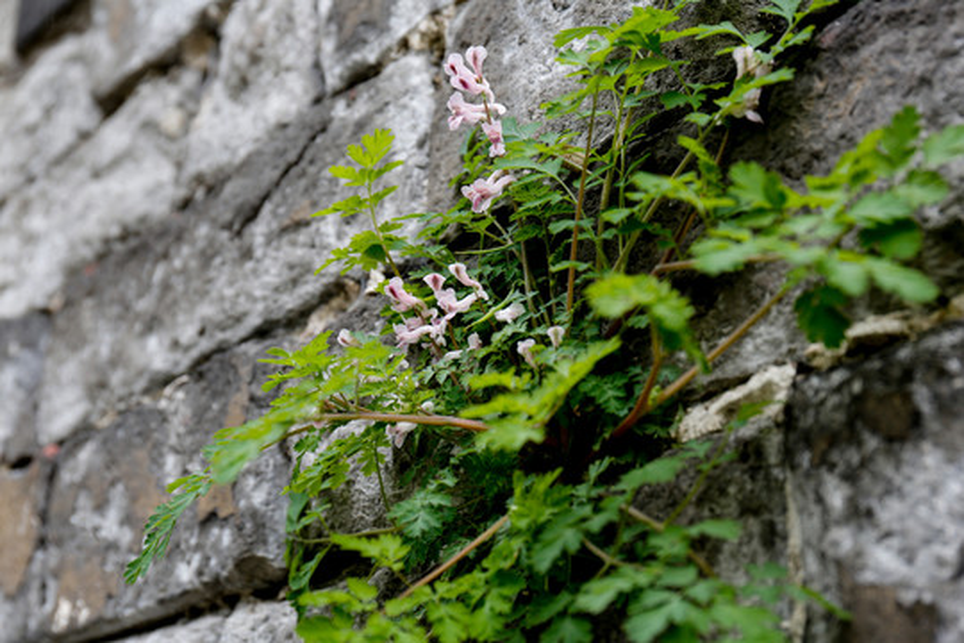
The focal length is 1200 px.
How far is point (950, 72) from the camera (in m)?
0.37
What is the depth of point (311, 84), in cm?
63.2
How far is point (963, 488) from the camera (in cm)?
32.5
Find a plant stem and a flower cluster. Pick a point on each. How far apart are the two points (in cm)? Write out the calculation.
Plant stem: at (581, 204), depth ≈ 41.2 cm
Flower cluster: at (477, 116), depth ≈ 43.2 cm
Gap across the image ≈ 4.9 cm
Depth gap = 43.2 - 41.2 = 2.0 cm
Total distance = sqrt(gap across the image^2 + depth gap^2) = sqrt(4.9^2 + 2.0^2) = 5.3 cm
